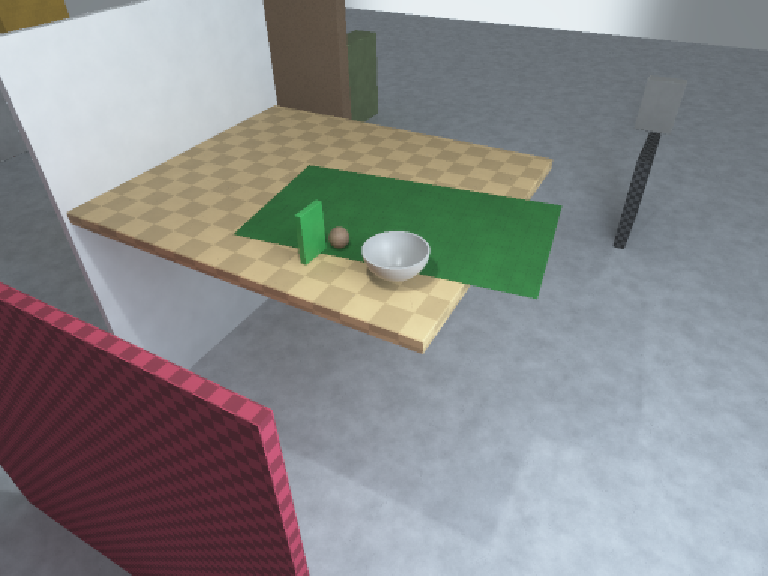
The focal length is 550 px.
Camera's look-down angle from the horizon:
38 deg
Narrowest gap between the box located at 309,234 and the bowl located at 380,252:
10 cm
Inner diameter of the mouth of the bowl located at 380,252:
11 cm
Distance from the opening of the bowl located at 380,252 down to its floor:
5 cm
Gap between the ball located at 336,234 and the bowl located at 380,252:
7 cm
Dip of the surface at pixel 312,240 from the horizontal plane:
90 deg
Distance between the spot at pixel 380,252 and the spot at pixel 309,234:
13 cm
